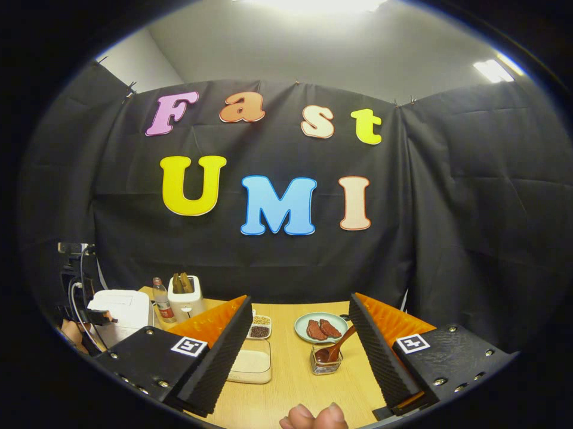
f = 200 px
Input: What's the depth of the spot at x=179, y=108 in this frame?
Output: Approximately 72.3 cm
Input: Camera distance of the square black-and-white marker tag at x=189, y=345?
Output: Approximately 6.0 cm
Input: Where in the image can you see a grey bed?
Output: I don't see the grey bed anywhere in the frame.
